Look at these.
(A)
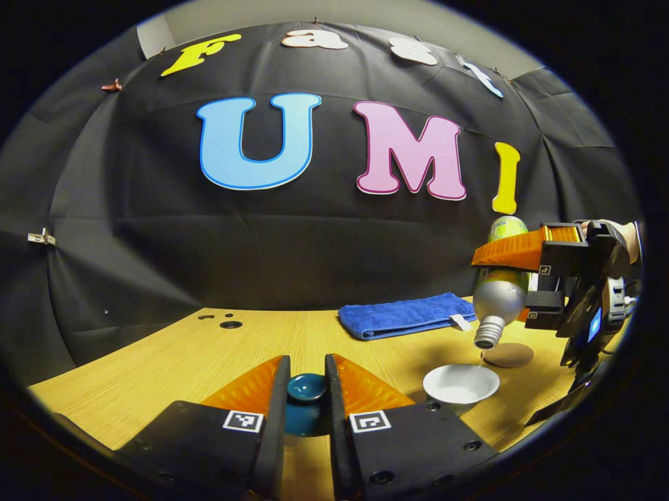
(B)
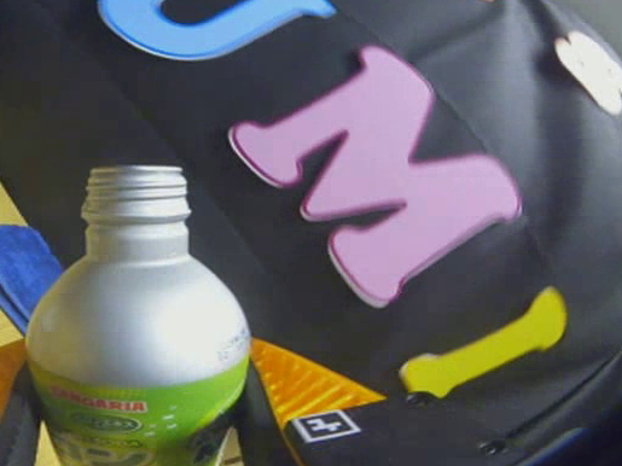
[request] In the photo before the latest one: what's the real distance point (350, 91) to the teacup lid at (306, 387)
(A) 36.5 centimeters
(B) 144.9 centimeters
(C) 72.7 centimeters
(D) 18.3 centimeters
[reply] C
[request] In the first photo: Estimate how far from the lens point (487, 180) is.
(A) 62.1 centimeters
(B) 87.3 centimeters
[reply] A
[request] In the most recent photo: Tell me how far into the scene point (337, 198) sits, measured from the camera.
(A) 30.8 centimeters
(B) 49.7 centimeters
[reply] B
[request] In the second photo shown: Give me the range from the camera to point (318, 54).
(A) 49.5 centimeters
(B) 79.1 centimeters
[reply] A
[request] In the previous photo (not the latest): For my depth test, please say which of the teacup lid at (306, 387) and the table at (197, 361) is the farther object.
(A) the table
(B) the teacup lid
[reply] A
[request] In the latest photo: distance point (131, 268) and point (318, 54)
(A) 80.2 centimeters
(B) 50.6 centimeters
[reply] B
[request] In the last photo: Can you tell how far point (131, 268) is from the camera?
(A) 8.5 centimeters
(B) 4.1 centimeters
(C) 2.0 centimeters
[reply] A
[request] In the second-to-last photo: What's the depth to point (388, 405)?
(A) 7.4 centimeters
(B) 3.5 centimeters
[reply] A
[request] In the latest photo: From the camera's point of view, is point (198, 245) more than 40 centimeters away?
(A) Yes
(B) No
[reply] A
